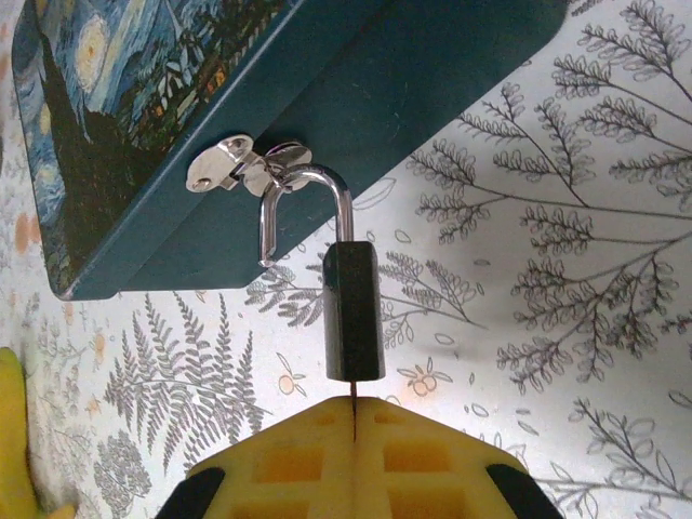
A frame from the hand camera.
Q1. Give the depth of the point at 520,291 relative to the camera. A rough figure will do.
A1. 12 cm

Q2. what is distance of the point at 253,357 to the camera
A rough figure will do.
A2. 19 cm

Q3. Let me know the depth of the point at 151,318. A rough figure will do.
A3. 25 cm

